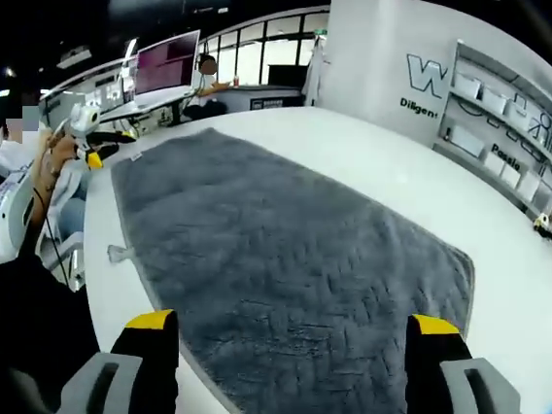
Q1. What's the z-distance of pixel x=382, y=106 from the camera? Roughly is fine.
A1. 214 centimetres, roughly.

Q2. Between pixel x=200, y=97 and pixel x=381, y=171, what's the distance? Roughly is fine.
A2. Close to 255 centimetres.

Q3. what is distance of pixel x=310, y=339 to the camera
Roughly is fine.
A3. Roughly 14 centimetres.

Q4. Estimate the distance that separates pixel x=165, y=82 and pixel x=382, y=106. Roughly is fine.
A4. About 248 centimetres apart.

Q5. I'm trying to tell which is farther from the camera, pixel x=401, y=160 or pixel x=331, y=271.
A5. Pixel x=401, y=160 sits farther back.

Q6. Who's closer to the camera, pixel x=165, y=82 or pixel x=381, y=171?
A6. Pretty sure it's pixel x=381, y=171.

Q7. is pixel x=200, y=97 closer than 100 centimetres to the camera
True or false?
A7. False

